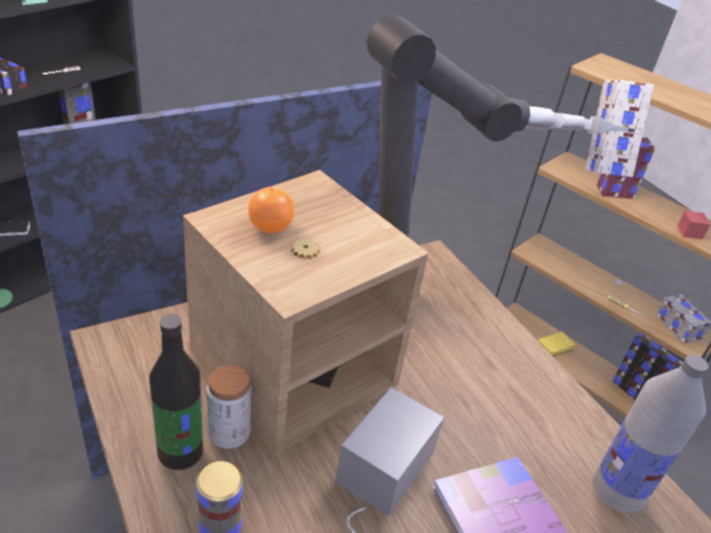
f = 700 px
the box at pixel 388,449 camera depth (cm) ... 108.9
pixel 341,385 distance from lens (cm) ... 128.6
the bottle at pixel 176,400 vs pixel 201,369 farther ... pixel 201,369
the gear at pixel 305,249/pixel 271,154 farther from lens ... pixel 271,154
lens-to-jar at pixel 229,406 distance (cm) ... 109.5
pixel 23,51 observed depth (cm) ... 210.2
